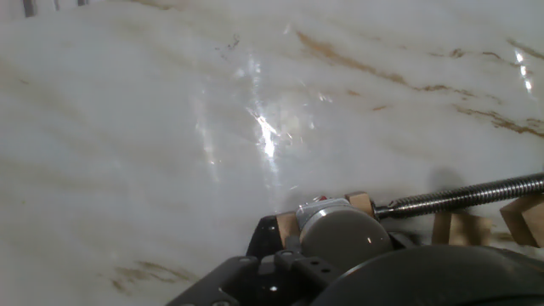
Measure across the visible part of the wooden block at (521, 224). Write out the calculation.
Actual size ≈ 3.7 cm
Endpoints: (521, 197), (521, 245)
Size in pixels = 245 - 197 = 48 px
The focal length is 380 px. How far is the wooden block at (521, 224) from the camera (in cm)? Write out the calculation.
Distance = focal length · actual size / size in pixels = 380 · 3.7 / 48 = 29.3 cm
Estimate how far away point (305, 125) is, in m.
0.312
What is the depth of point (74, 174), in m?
0.311
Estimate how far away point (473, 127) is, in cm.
31.1
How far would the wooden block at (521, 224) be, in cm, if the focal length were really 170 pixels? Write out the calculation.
Distance = focal length · actual size / size in pixels = 170 · 3.7 / 48 = 13.1 cm
